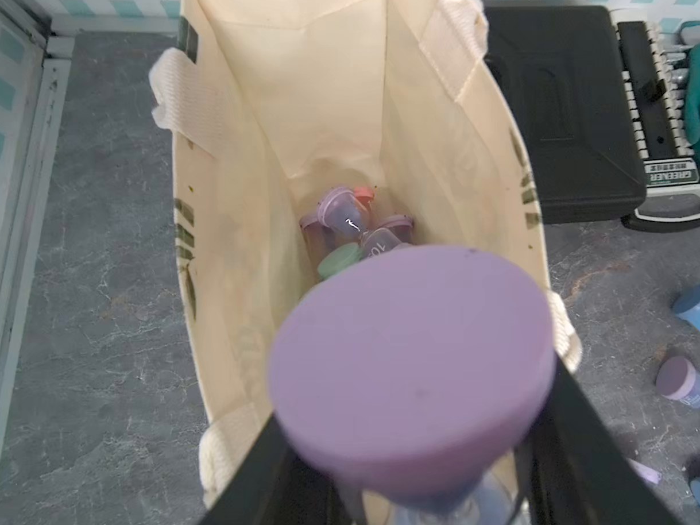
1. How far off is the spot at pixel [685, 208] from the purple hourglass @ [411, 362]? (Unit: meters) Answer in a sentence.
The segment joining the purple hourglass @ [411, 362] and the spot at pixel [685, 208] has a length of 0.504 meters.
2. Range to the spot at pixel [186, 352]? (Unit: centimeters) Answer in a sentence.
Relative to the camera, the spot at pixel [186, 352] sits at a depth of 43.3 centimeters.
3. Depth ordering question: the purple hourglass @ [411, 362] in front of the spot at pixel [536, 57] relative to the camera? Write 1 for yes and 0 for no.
1
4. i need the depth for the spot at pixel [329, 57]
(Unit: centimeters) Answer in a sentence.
The camera sees the spot at pixel [329, 57] at a depth of 25.3 centimeters.
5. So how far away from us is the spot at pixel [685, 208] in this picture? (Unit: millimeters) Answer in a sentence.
From where the picture was taken, the spot at pixel [685, 208] is about 391 millimeters away.
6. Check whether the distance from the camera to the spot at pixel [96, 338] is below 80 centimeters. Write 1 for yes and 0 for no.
1
